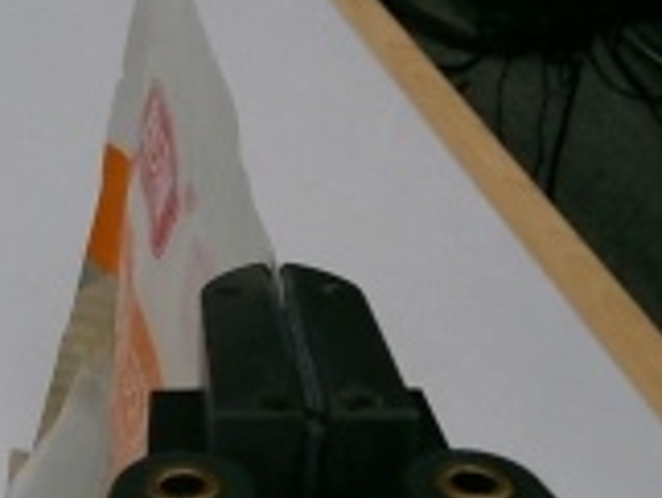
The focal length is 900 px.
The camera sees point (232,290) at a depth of 108 mm.
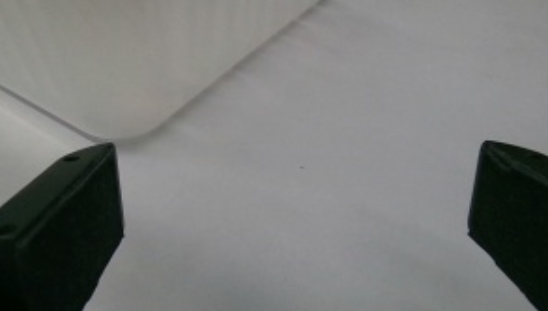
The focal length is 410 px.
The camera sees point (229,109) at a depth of 199 mm.
